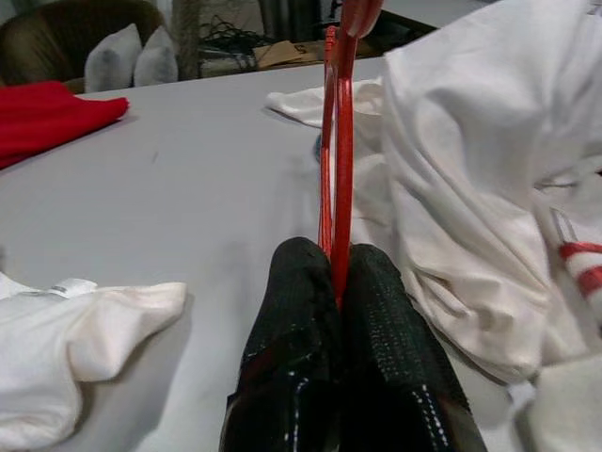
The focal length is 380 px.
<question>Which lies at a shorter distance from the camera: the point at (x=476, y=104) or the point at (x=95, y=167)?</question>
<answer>The closer one is the point at (x=476, y=104).</answer>
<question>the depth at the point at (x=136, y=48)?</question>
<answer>About 1.244 m.</answer>
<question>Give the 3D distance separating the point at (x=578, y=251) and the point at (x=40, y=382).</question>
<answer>Straight line: 0.268 m.</answer>
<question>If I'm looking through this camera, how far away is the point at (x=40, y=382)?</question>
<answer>About 0.174 m.</answer>
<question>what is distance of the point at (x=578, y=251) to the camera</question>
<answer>The depth is 0.195 m.</answer>
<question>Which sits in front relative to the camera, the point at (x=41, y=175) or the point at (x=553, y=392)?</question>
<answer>I'd say the point at (x=553, y=392).</answer>
